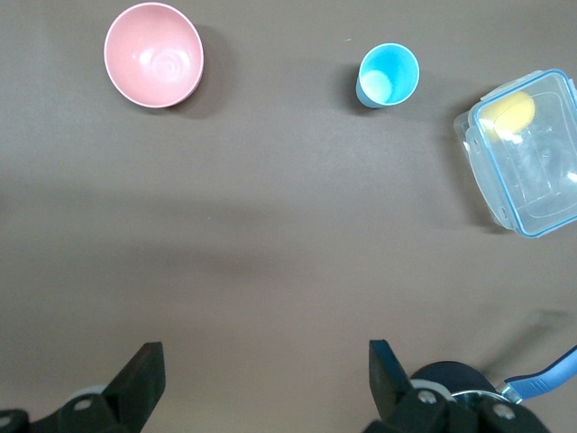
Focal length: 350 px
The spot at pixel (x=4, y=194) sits 55 centimeters from the camera.
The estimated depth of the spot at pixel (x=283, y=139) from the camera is 53 centimeters.
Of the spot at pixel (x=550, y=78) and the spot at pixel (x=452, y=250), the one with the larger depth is the spot at pixel (x=452, y=250).
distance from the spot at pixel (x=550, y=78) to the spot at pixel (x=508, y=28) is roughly 11 centimeters
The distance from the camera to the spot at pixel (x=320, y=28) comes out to 51 centimeters.
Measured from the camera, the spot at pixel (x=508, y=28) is 51 centimeters away.
